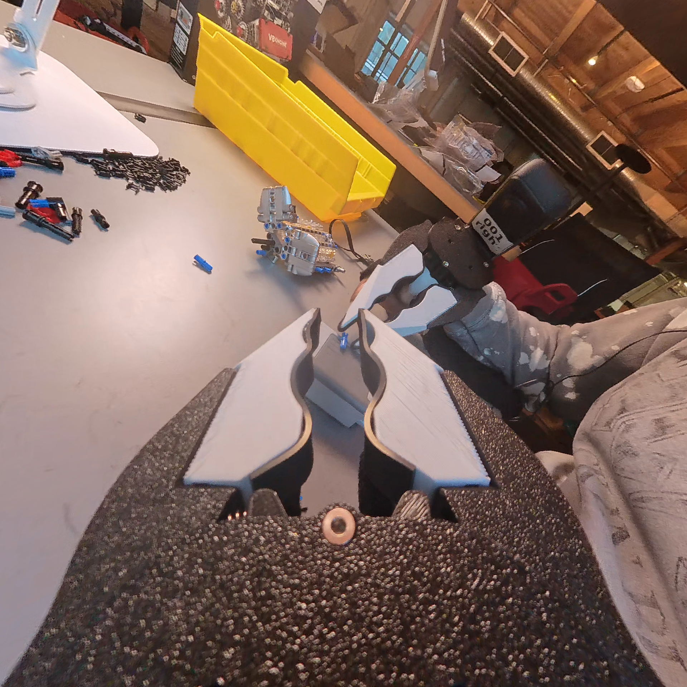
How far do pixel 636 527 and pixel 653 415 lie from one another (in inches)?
3.76

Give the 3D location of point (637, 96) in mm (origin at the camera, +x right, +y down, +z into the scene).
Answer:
(4480, -3765, 4398)

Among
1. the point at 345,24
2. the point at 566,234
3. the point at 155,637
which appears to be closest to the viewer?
the point at 155,637

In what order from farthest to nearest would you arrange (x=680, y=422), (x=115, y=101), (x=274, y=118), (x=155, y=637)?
(x=274, y=118) → (x=115, y=101) → (x=680, y=422) → (x=155, y=637)

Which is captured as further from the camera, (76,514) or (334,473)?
(334,473)

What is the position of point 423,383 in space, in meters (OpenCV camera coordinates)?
(0.025, 0.012, 0.090)

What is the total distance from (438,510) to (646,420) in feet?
0.989

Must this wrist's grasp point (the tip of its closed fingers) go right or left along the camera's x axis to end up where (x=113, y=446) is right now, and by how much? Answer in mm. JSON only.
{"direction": "left", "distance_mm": 107}

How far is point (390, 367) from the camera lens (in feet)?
0.318

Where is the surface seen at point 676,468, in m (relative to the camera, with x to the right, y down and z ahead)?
(0.240, 0.090, 0.208)

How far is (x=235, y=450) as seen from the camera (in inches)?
2.74

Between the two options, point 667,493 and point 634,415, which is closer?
point 667,493

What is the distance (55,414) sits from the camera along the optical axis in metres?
0.129

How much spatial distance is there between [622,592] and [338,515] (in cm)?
25.4

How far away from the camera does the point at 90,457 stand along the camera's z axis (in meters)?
0.127

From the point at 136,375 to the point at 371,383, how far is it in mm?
133

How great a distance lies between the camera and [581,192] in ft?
15.699

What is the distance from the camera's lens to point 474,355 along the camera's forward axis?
39.1cm

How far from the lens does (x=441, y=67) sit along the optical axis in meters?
0.932

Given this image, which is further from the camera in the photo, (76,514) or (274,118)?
(274,118)

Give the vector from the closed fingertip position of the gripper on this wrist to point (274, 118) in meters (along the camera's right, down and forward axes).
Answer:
(-0.094, -0.293, 0.242)

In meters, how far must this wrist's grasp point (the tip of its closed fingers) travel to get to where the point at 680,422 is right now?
0.287

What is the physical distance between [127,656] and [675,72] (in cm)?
463.2

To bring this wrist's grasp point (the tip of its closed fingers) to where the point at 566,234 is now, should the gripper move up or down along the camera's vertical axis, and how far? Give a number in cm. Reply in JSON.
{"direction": "up", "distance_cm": 47.3}

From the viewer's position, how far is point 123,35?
4.734 ft

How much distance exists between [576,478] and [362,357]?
0.284 meters

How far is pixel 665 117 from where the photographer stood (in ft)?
14.287
